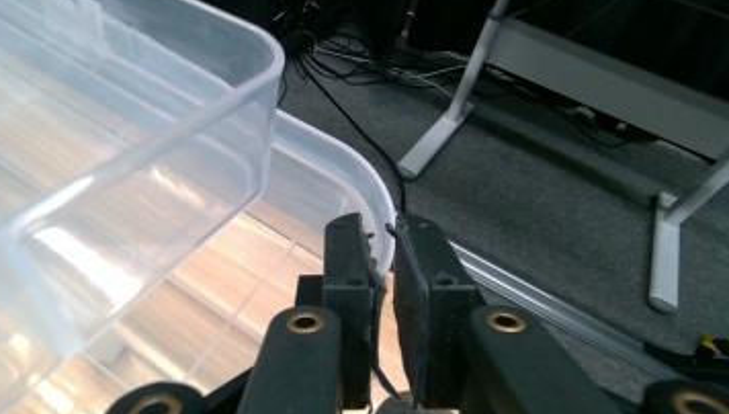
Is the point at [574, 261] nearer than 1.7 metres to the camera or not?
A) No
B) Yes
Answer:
B) Yes
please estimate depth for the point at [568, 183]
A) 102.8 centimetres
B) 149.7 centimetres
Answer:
B) 149.7 centimetres
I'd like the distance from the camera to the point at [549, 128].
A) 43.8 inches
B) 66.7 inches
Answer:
B) 66.7 inches
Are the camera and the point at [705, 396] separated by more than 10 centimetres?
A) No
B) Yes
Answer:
A) No
